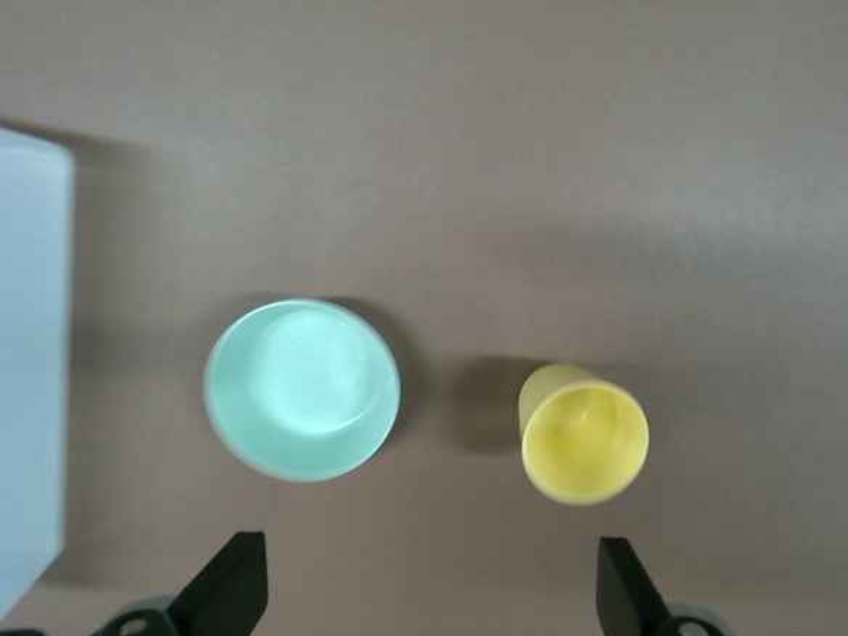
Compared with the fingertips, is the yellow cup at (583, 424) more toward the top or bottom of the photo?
top
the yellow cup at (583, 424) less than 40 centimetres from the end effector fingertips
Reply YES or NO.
YES
